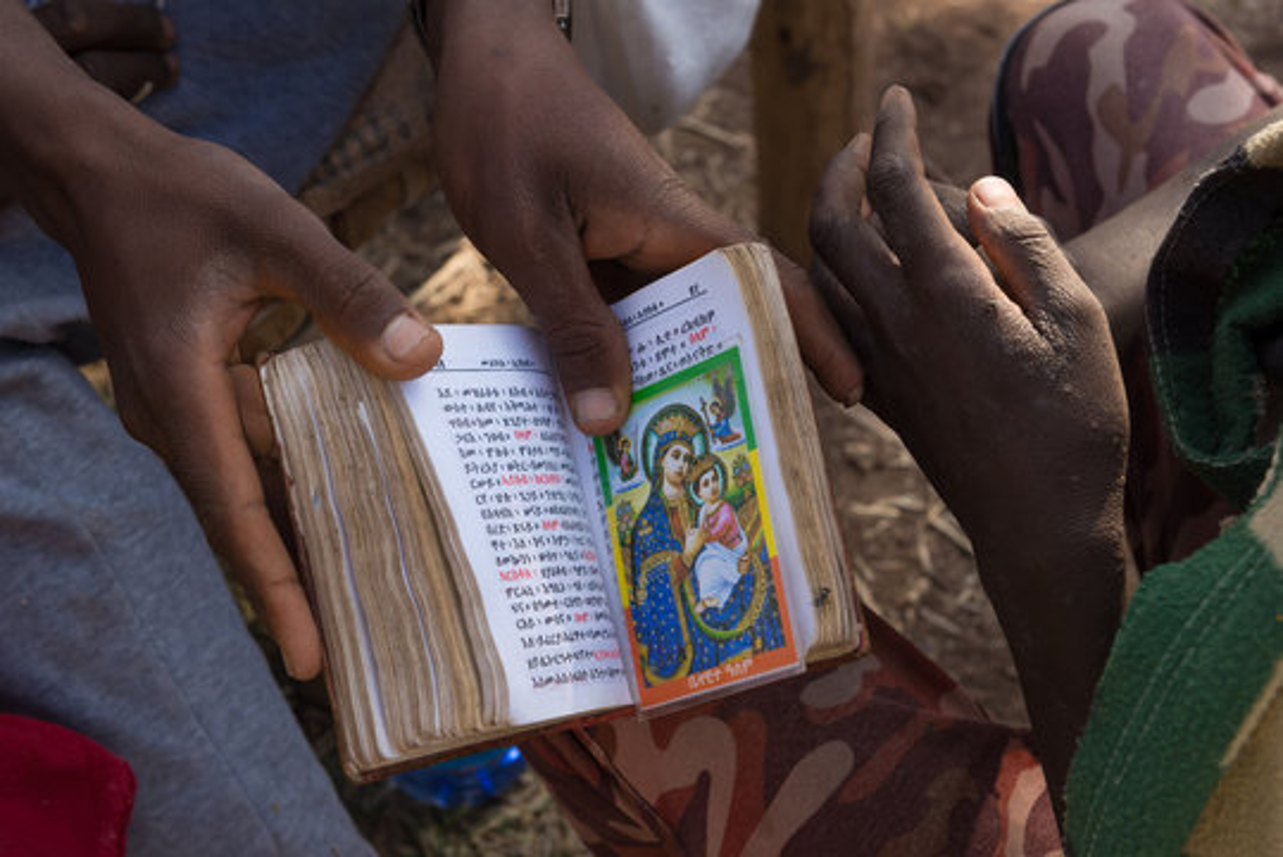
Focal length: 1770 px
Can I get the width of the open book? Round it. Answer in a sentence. I'd put it at 16 cm.
